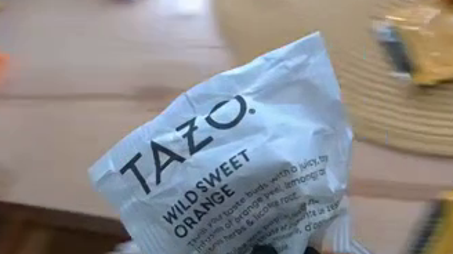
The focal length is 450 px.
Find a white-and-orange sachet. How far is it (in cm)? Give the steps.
Location: (234, 176)
Edges: (126, 228), (349, 156)
Size in the image = √((349 − 126)² + (228 − 156)²) = 234 px
Real size ≈ 5.6 cm
Depth = focal length × real size / size in the image = 450 × 5.6 / 234 = 10.8 cm
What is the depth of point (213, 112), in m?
0.10
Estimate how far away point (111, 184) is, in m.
0.11
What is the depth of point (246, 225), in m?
0.10
